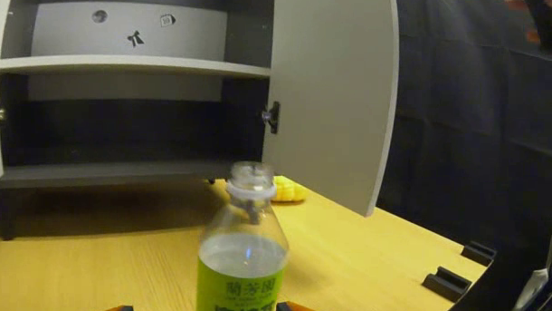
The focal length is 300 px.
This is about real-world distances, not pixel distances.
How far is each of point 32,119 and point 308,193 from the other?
0.764 metres

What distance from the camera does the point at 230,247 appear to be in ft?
0.610

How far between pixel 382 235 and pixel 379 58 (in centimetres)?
46.6

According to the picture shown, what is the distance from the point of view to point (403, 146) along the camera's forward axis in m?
1.292

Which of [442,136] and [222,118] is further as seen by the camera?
[442,136]

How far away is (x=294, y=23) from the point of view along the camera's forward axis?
0.454 meters

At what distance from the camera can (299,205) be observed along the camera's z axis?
0.728 metres

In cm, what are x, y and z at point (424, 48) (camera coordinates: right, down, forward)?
(80.9, -62.0, 127.1)

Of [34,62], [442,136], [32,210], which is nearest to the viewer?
[34,62]

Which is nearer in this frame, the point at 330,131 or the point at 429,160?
the point at 330,131

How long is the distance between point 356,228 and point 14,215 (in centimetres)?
76.1

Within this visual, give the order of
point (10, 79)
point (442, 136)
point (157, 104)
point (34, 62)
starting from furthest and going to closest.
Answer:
point (442, 136), point (157, 104), point (10, 79), point (34, 62)

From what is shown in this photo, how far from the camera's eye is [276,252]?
19.2cm

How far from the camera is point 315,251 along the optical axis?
1.694 ft

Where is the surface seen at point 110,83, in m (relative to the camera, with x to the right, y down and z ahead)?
(-0.376, -0.201, 0.580)

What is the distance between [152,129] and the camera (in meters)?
0.675

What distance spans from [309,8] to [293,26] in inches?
2.08

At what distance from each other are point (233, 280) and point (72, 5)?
29.74 inches

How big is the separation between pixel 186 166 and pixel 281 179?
0.262m

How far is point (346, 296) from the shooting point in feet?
1.293

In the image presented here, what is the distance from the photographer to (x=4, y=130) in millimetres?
314

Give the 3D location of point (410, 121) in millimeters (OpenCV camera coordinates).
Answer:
(661, -187, 1293)

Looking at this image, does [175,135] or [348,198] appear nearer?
[348,198]
